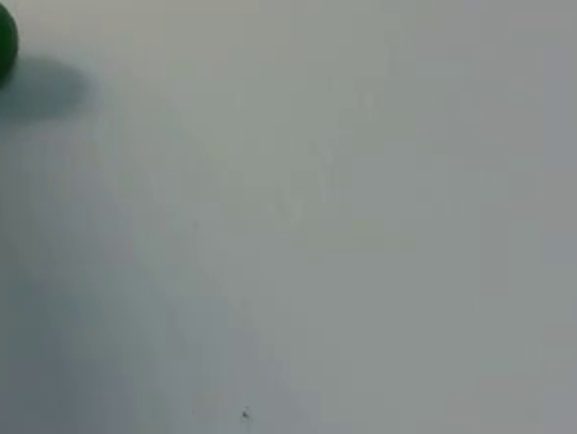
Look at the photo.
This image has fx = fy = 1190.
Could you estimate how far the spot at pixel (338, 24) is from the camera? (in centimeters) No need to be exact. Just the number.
61
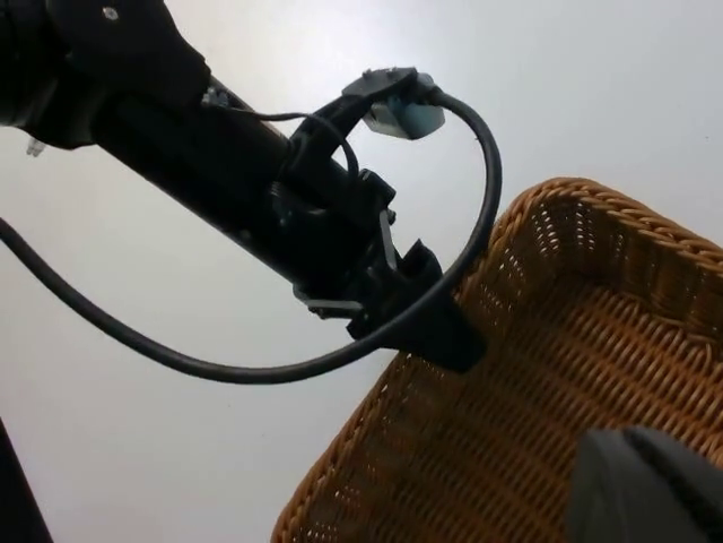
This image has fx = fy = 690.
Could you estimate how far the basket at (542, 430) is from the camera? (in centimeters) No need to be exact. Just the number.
42
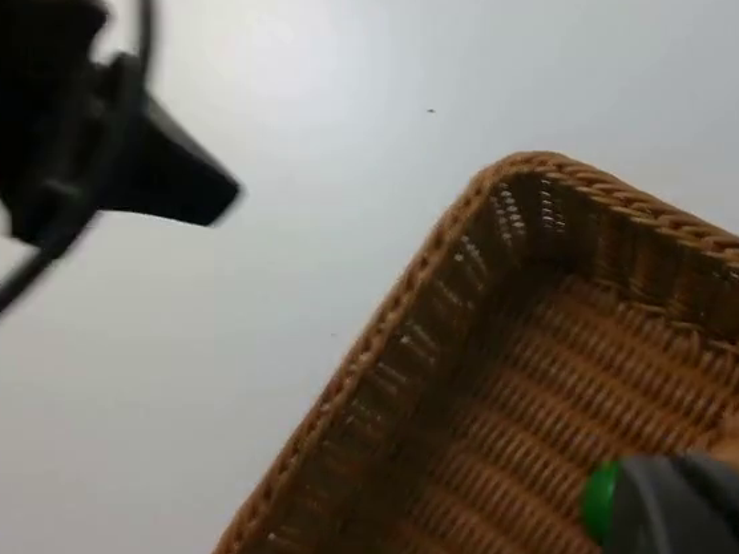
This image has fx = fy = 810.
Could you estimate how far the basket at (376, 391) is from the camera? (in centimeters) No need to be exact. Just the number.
43
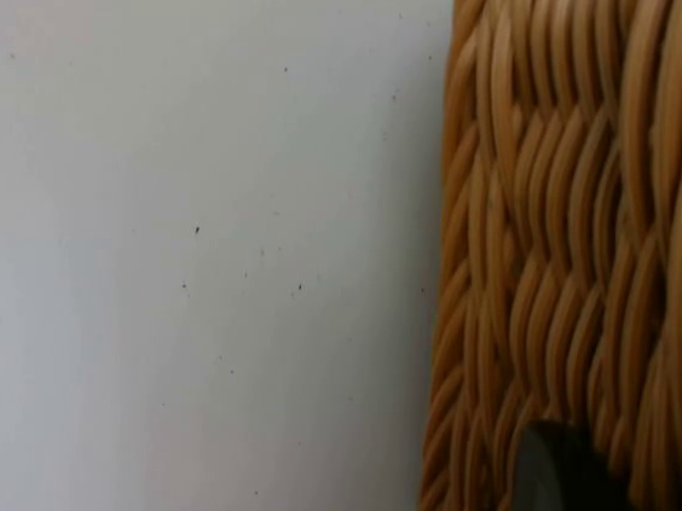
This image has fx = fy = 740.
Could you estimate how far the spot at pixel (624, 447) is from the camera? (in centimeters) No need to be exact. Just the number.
11
